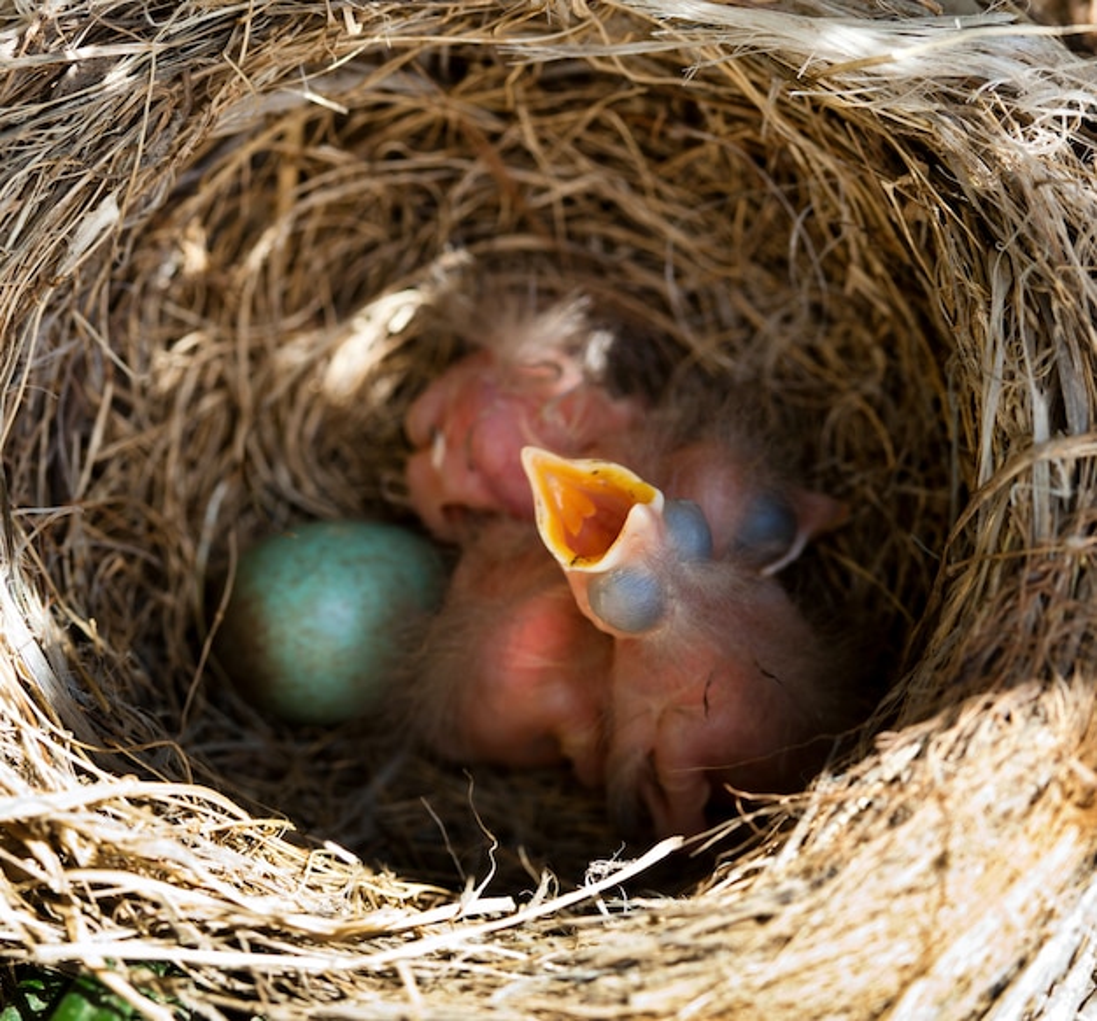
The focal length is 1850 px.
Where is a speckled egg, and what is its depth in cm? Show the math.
Pixel: (326, 617)
Edges: (237, 685), (428, 542)
Size in pixels = √((428 − 237)² + (685 − 542)²) = 239 px
True size ≈ 2.6 cm
Distance from the camera = focal length × true size / size in pixels = 1850 × 2.6 / 239 = 20.1 cm
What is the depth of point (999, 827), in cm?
15.5
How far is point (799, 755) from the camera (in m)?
0.186
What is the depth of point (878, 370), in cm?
20.4
